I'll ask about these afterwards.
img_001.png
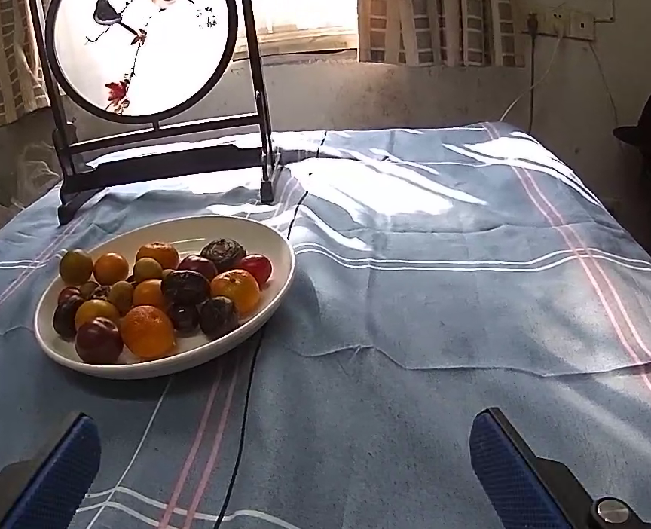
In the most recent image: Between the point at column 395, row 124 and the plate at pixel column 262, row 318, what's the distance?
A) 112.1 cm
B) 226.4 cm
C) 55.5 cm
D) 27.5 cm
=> A
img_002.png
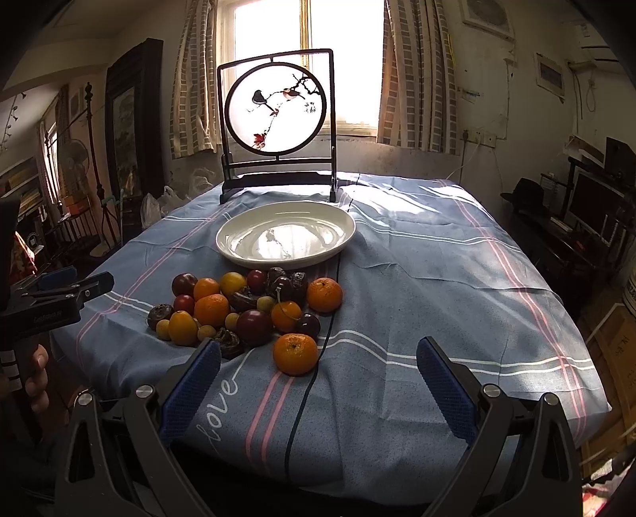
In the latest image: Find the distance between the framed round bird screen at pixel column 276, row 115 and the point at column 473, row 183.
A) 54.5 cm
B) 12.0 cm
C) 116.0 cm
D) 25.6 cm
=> C
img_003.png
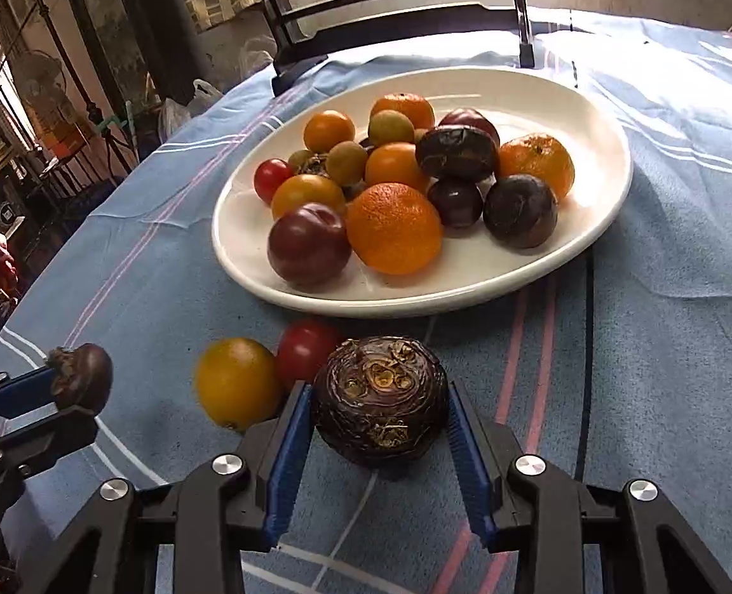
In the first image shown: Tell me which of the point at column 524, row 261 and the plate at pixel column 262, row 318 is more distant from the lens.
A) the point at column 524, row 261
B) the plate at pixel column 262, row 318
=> A
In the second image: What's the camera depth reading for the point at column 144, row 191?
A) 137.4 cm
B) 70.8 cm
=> A
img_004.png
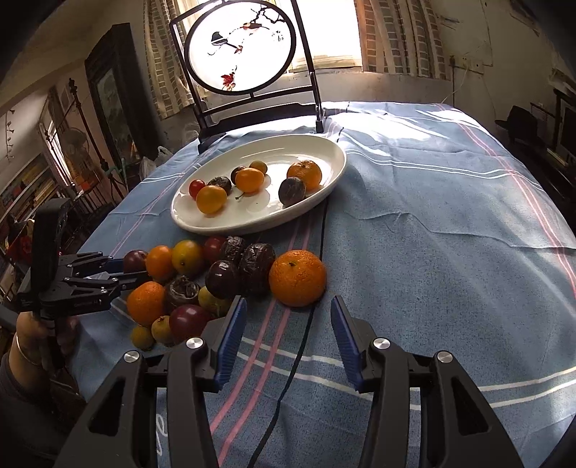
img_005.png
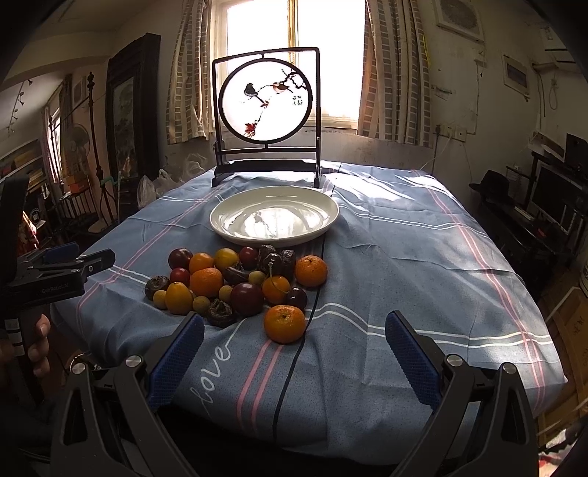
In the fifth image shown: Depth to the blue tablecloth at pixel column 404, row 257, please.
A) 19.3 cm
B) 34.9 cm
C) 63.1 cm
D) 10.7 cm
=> B
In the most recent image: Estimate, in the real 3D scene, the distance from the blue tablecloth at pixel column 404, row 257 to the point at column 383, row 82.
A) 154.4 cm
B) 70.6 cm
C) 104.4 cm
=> C
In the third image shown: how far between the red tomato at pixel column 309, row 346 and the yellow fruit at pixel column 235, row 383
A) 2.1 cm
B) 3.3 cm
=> B
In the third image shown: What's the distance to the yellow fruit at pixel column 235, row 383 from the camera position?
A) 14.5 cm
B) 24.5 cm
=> A
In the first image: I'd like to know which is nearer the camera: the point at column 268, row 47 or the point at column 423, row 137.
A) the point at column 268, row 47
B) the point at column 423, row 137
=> B
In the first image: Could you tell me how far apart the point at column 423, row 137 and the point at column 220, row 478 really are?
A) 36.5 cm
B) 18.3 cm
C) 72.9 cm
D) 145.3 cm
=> C
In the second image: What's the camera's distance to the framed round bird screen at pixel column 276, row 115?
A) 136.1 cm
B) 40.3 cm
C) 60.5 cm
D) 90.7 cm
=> C
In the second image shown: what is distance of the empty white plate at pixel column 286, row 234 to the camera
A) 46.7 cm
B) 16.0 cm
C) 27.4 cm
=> A
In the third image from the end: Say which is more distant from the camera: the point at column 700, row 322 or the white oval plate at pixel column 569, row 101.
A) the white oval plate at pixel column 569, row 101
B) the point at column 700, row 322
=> A
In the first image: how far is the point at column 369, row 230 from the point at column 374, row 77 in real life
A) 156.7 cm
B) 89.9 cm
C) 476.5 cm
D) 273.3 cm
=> B
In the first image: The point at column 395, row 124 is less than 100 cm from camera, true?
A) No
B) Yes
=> A
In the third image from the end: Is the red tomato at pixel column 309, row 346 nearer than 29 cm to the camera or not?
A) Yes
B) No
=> A
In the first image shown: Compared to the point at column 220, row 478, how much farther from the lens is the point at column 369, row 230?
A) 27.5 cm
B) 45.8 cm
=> A
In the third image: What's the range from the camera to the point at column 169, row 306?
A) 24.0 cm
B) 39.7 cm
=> A
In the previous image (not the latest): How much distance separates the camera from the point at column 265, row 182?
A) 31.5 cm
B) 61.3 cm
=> A
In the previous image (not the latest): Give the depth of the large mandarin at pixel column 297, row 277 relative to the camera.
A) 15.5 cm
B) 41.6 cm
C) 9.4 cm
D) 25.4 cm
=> A
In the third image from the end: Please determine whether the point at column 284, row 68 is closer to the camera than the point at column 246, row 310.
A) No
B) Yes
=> A
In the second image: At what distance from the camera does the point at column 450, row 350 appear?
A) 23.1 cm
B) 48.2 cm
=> A
